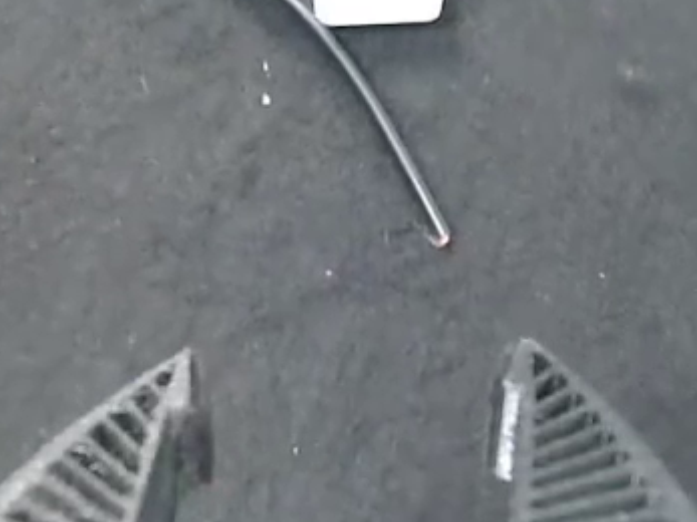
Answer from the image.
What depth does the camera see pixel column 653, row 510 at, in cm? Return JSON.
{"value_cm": 9.8}
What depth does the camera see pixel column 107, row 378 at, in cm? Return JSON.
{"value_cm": 18.5}
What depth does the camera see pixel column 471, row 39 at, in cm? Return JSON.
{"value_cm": 21.5}
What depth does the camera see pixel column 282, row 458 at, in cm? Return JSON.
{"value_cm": 18.0}
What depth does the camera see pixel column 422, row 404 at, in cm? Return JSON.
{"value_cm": 18.5}
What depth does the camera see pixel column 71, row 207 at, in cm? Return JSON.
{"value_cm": 19.7}
